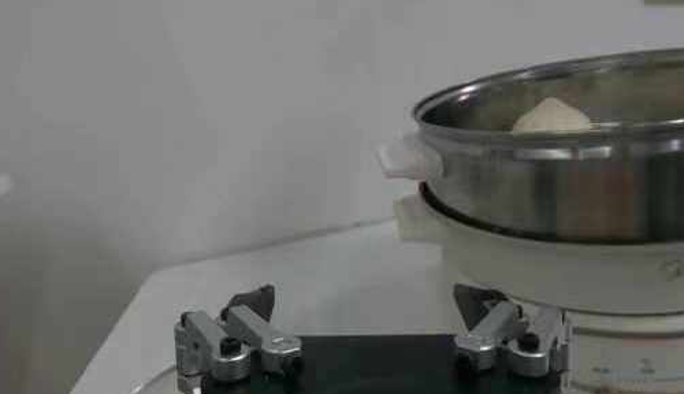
[request] farther from camera: pixel [74, 67] than pixel [513, 182]?
[reply] Yes.
[request] Give me the depth of pixel [528, 75]. In cm, please. A rough figure will do.
[reply] 49 cm.
[request] how far behind pixel [638, 359], depth-wise, is pixel [357, 323], in cm? A rough figure will do.
[reply] 20 cm.
[request] Which is closer: pixel [635, 389], pixel [88, 205]?
[reply] Pixel [635, 389].
[request] Please compute the straight-line distance between pixel [74, 67] and pixel [88, 205]. In cm, please. A rough figure will do.
[reply] 21 cm.
